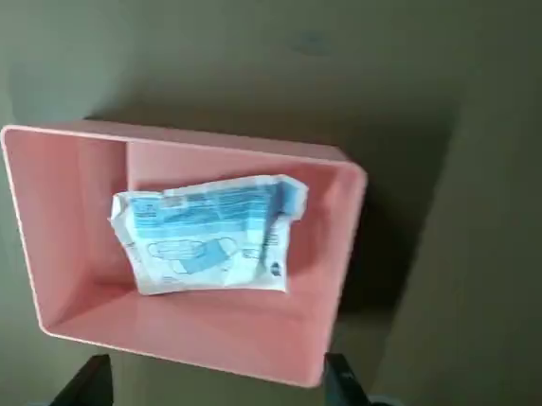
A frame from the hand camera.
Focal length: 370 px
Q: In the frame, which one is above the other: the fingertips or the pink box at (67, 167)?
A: In the frame, the pink box at (67, 167) is above the fingertips.
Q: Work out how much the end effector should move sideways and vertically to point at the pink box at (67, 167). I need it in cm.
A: Move 19.0 centimeters to the left and 9.3 centimeters up.
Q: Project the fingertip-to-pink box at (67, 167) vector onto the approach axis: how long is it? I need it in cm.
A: 27.3 centimeters ahead.
